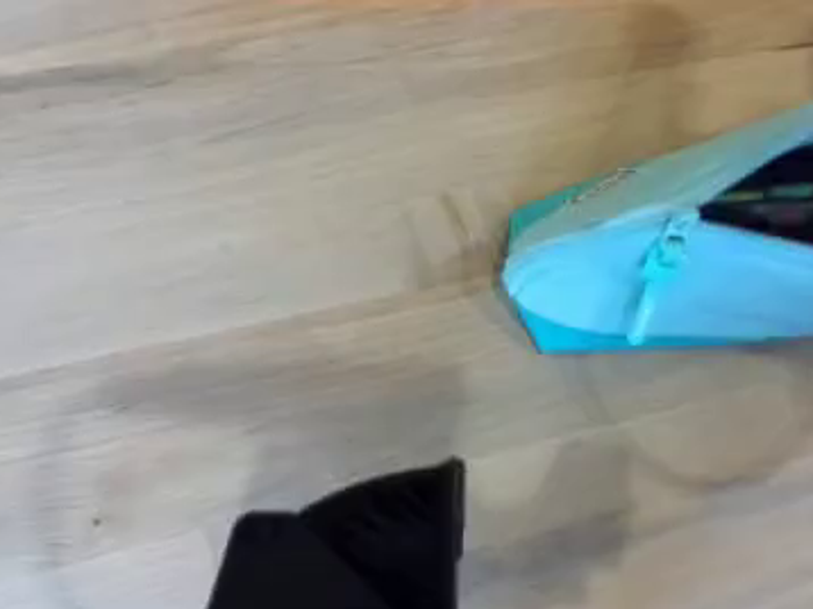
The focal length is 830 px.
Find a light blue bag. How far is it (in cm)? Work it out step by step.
Position in the image: (632, 276)
Opposite edges: (718, 137), (763, 339)
Apparent size = √((763 − 718)² + (339 − 137)²) = 207 px
Real size ≈ 10.2 cm
Distance from the camera = focal length × real size / apparent size = 830 × 10.2 / 207 = 40.9 cm
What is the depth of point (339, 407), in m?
0.41
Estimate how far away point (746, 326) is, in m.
0.42
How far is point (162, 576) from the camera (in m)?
0.40
